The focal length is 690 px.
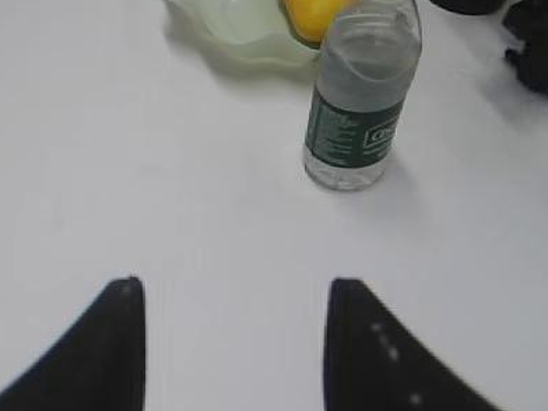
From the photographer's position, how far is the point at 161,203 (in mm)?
448

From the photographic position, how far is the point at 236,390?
0.375 m

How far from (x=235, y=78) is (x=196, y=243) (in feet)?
0.531

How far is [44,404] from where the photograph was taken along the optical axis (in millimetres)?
79

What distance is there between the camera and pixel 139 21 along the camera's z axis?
1.866 feet

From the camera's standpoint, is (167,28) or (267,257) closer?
(267,257)

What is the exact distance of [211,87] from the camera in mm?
524

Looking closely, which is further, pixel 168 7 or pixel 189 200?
pixel 168 7

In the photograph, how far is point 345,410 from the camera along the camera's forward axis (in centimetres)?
10.7

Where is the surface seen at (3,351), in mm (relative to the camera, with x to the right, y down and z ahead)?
(-147, 79, 373)

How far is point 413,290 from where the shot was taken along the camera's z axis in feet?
1.398

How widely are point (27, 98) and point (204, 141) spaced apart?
0.139m

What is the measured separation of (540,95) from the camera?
1.815 ft

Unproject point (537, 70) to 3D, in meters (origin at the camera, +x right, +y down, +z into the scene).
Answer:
(0.200, -0.103, 0.537)

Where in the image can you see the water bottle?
[365, 71]

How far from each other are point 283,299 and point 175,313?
0.064 meters

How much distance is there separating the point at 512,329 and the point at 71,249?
26.3cm
